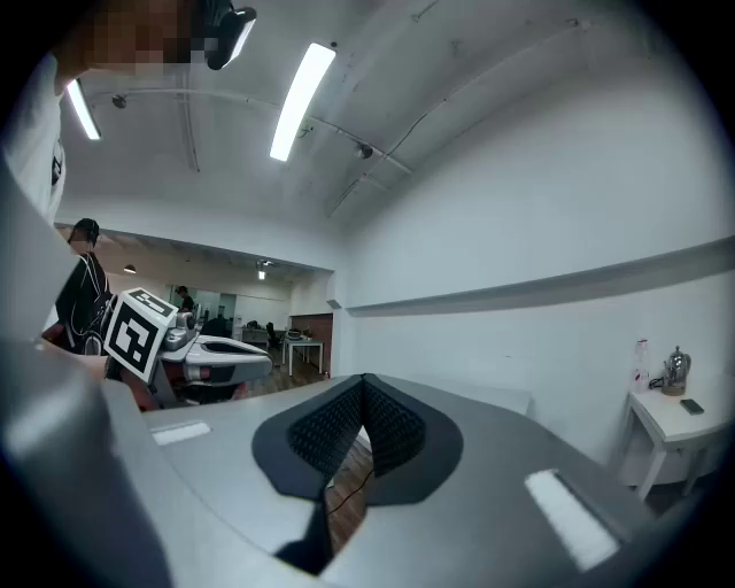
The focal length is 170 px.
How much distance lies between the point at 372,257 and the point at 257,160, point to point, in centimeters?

around 226.5 centimeters

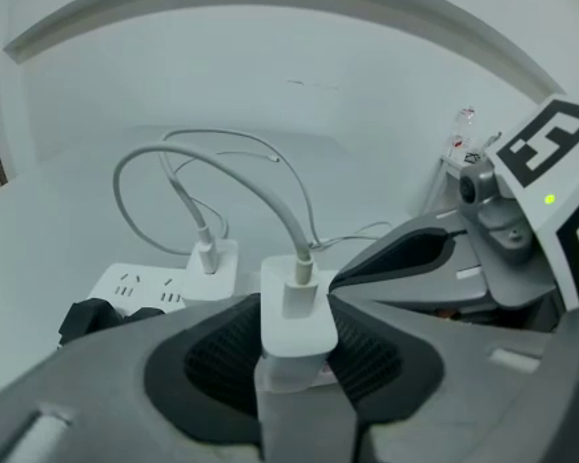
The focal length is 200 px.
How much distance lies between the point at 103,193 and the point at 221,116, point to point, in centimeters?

around 74.7 centimeters

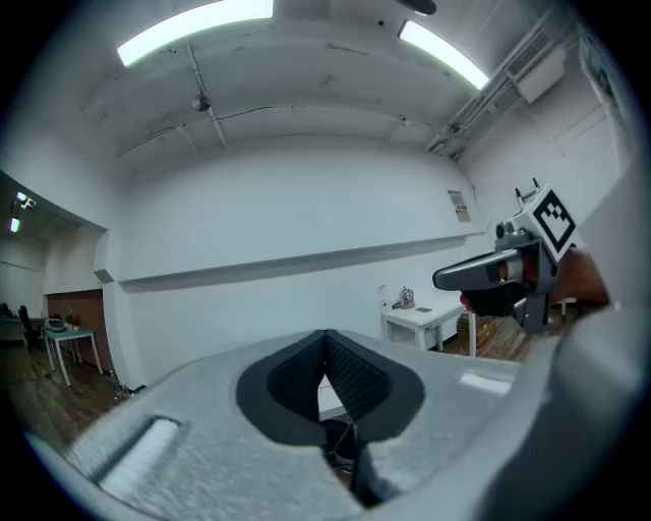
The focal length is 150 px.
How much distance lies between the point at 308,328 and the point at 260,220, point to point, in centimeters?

around 118.2 centimeters

